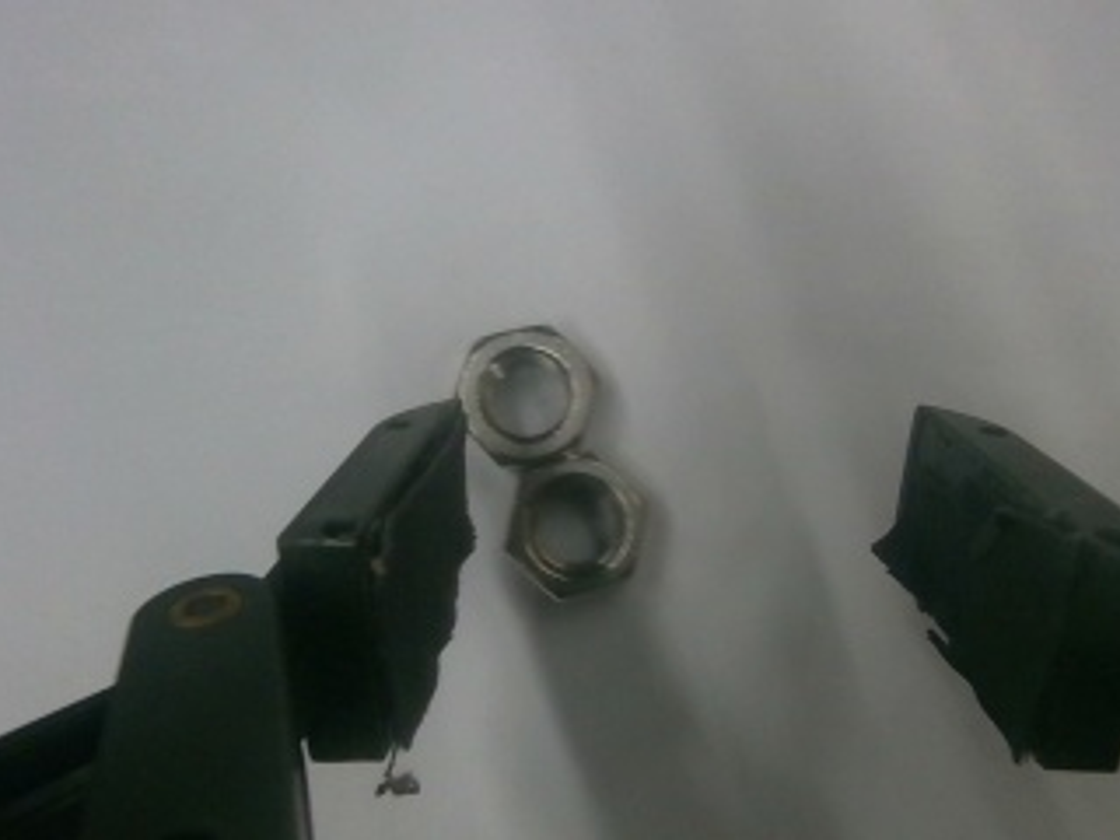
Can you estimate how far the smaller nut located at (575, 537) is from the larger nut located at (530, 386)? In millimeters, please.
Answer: Roughly 26 mm.
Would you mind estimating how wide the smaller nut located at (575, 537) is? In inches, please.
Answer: Around 0.9 in, I'd say.
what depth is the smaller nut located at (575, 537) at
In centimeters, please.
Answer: Roughly 12.7 cm.
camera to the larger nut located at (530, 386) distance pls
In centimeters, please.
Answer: About 12.9 cm.
